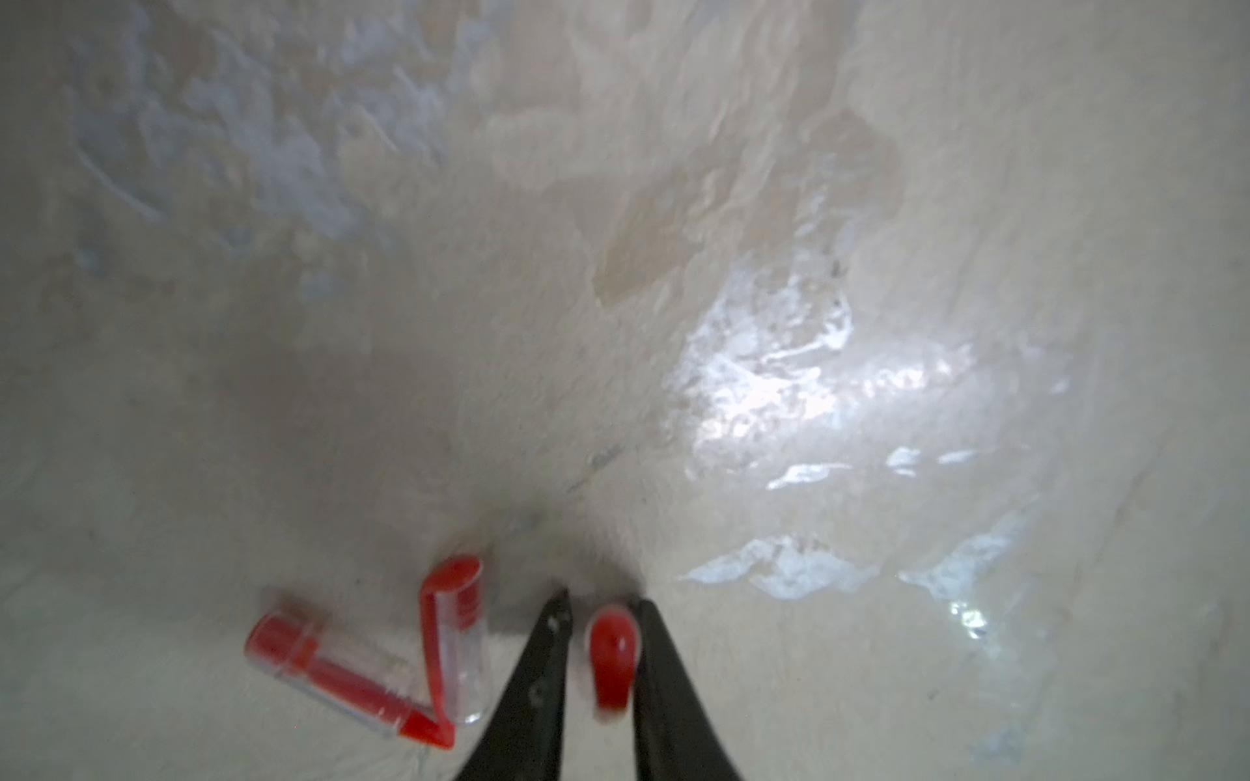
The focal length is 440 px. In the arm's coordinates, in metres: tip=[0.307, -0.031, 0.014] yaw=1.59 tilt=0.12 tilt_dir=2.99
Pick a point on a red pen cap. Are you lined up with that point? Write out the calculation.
Red pen cap: pixel (612, 656)
Going straight down, the gripper lands at: (596, 630)
Error right in the image ≈ 0.003 m
Error up in the image ≈ 0.011 m, after correcting for the viewing angle (in raw pixels, the point is below the landing spot)
Image right, in the arm's axes = (cos(yaw), sin(yaw)) = (cos(1.59), sin(1.59)) = (-0.019, 1.000)
Image up, in the arm's axes = (-sin(yaw), cos(yaw)) = (-1.000, -0.019)
Move = error right × image right + error up × image up = 0.003 × (-0.019, 1.000) + 0.011 × (-1.000, -0.019) = (-0.011, 0.003) m
Target = tip + move = (0.307, -0.031) + (-0.011, 0.003) = (0.296, -0.028) m
Length of the move = √((-0.011)² + 0.003²) = 0.011 m
Lined up (within 0.02 m)? 0.011 < 0.02, so yes
